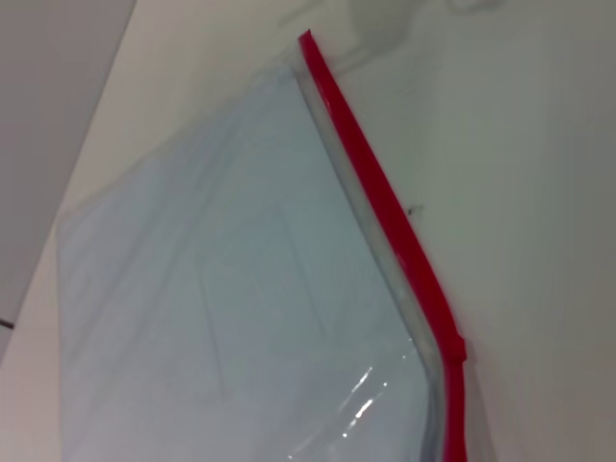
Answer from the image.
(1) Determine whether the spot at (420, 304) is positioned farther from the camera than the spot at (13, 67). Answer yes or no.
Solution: no
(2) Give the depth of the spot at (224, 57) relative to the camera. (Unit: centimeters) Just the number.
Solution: 42.6
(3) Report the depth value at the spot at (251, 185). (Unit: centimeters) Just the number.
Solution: 34.8
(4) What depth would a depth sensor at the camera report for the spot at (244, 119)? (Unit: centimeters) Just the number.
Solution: 38.0
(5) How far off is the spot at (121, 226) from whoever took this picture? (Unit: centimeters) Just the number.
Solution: 40.1
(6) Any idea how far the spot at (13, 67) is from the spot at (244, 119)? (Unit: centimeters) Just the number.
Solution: 18.7
